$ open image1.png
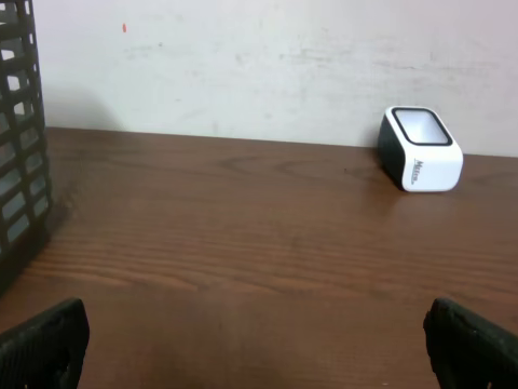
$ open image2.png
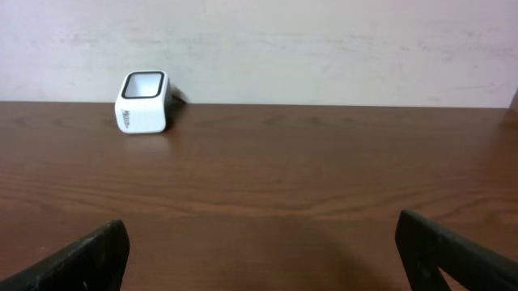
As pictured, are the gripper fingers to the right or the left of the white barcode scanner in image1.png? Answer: left
